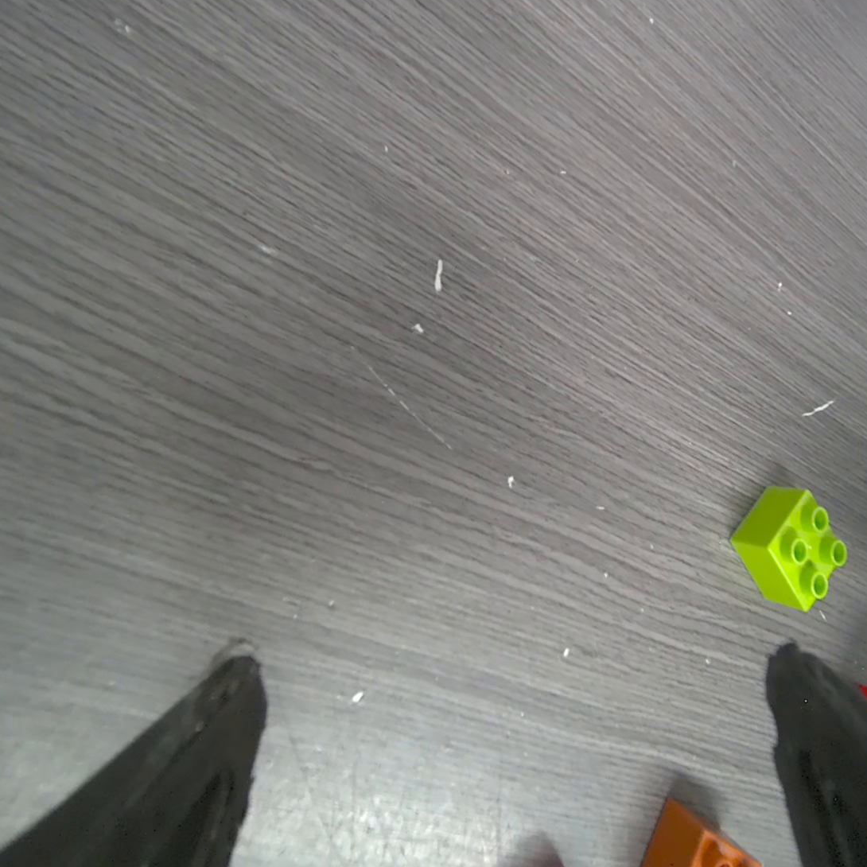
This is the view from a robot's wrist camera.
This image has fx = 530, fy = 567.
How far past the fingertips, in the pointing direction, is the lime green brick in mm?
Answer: 88
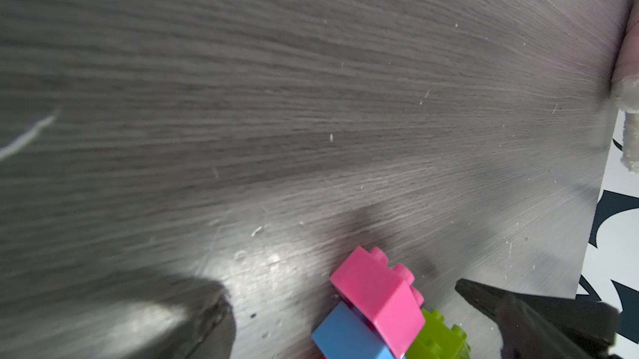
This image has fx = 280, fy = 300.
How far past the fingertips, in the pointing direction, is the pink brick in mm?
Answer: 16
